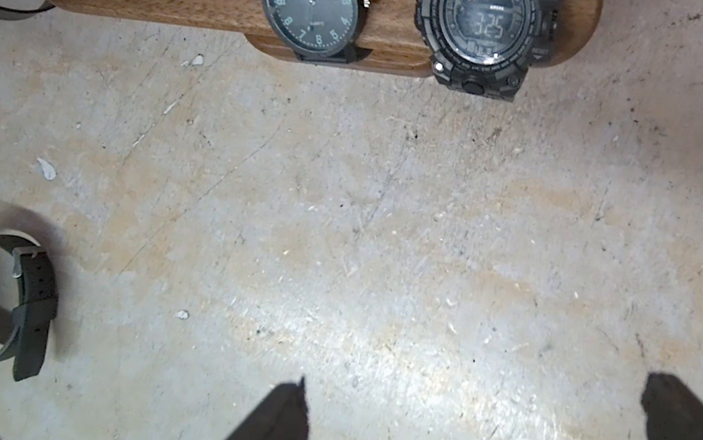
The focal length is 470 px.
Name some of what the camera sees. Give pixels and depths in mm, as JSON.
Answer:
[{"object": "analog watch", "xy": [311, 3], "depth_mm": 186}, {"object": "digital sport watch", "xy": [485, 14], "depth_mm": 154}]

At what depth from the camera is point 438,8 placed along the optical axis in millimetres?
161

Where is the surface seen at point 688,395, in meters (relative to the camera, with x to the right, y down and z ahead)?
(0.062, 0.031, 0.078)

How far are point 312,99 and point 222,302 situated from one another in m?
0.12

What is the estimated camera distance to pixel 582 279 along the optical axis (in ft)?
0.77

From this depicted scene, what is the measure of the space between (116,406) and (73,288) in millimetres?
72

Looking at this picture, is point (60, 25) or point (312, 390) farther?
point (60, 25)

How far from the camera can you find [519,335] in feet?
0.82

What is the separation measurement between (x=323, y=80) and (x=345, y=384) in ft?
0.53

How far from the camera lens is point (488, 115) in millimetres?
247

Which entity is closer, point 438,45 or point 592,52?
point 438,45

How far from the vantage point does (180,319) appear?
322mm

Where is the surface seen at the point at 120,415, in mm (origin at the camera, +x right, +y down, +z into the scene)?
(-129, 104, 339)

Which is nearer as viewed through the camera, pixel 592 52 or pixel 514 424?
pixel 592 52

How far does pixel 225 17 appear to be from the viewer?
21.2 centimetres

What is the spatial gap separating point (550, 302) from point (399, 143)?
117 mm

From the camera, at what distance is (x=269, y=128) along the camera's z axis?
296 mm

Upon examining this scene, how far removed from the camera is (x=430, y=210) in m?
0.26
